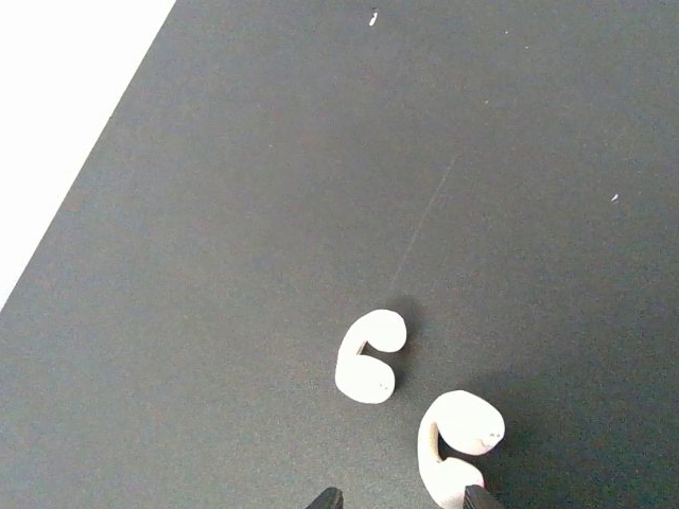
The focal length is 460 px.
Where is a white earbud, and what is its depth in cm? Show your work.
Pixel: (366, 376)
Edges: (359, 401), (380, 310)
Size in the image = √((380 − 359)² + (401 − 310)²) = 93 px
True size ≈ 2.7 cm
Depth = focal length × true size / size in the image = 460 × 2.7 / 93 = 13.4 cm
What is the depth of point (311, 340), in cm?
15.9
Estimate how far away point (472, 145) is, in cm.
15.2
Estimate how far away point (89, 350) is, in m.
0.224
